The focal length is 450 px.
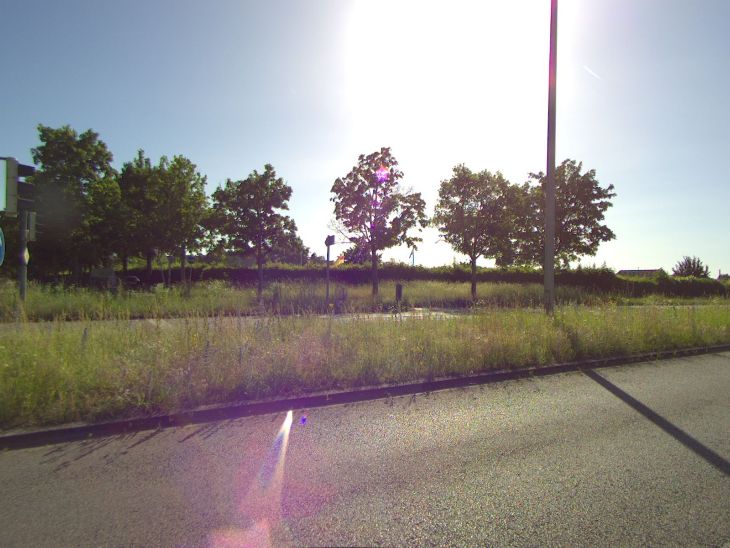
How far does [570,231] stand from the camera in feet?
134

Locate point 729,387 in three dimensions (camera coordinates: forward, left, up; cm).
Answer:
(659, -519, -156)

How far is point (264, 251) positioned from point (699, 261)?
2346 inches

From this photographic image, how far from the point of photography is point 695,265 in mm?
62333

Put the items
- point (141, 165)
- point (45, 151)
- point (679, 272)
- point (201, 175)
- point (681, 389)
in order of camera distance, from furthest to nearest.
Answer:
point (679, 272)
point (141, 165)
point (201, 175)
point (45, 151)
point (681, 389)

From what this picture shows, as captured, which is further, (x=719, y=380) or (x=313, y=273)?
(x=313, y=273)

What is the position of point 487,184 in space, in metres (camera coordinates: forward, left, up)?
(38.80, -10.46, 7.32)

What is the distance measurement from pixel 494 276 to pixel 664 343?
138 ft

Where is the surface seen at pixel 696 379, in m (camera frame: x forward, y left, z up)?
(7.11, -5.10, -1.56)

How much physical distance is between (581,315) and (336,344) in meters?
6.30

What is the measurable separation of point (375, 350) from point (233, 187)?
28505mm

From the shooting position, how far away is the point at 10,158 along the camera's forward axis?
6882 millimetres

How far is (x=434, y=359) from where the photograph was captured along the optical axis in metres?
6.97

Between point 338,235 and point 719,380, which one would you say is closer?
point 719,380

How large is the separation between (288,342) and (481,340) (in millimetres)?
3422

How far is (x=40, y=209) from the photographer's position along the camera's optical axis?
98.5ft

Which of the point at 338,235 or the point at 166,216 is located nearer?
the point at 338,235

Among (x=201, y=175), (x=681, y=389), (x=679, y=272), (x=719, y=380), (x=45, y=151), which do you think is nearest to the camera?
(x=681, y=389)

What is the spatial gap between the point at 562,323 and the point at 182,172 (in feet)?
117

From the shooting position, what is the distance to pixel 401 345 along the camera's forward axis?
7.28 meters

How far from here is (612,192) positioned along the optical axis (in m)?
39.5

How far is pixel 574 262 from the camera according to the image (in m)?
48.6

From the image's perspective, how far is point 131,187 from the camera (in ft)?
162
